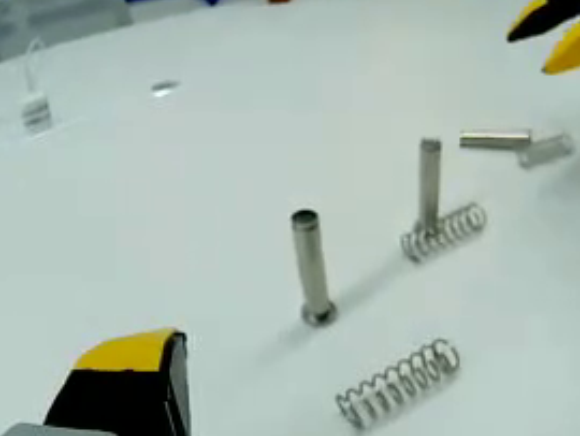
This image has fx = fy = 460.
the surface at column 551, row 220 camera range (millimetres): 250
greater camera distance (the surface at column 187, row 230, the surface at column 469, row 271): surface at column 187, row 230
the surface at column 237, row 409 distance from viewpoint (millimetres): 182
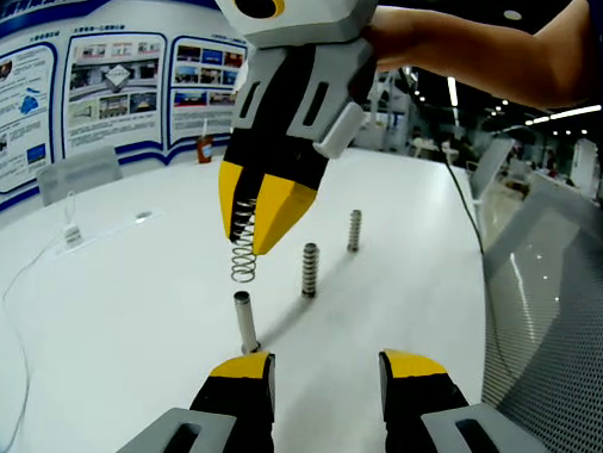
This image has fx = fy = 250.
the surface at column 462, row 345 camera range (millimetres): 181
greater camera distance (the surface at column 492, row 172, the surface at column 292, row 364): surface at column 492, row 172
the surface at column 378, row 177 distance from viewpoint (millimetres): 838
